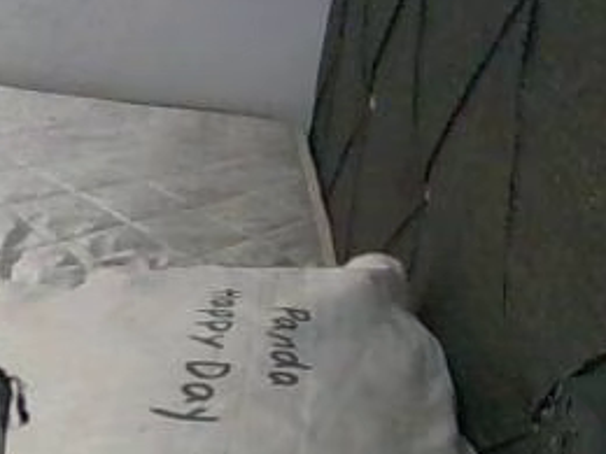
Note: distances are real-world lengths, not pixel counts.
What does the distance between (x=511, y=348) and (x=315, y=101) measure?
909mm

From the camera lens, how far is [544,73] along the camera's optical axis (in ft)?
1.665

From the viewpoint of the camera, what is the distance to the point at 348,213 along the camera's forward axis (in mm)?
982

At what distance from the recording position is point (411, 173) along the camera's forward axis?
743mm

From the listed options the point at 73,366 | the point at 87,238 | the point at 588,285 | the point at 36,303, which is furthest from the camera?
the point at 87,238

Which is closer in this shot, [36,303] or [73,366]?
[73,366]

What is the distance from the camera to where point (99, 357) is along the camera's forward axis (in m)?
0.481

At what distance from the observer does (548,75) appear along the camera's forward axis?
1.651 ft

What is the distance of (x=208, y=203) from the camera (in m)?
1.077

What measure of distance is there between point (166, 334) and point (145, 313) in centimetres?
3.5

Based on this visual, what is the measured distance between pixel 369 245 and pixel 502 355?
1.182ft

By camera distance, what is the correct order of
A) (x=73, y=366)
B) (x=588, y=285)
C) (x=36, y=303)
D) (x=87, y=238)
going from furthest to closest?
(x=87, y=238), (x=36, y=303), (x=73, y=366), (x=588, y=285)

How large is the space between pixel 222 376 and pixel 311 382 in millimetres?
44

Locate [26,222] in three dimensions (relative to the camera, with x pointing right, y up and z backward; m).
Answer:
(-0.283, 0.005, -0.960)

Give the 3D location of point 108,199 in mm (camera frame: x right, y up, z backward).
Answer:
(-216, 30, -1047)

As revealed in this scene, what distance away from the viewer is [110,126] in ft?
4.139

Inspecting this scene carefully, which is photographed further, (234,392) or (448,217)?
(448,217)

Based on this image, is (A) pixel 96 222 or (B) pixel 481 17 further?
(A) pixel 96 222

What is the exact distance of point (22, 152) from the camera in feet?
3.702

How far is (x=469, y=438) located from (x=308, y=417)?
0.128 m

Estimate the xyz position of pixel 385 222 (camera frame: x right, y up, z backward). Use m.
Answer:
(0.067, 0.002, -0.806)

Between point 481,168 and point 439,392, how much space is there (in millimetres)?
139

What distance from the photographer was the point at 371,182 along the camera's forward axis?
2.914ft
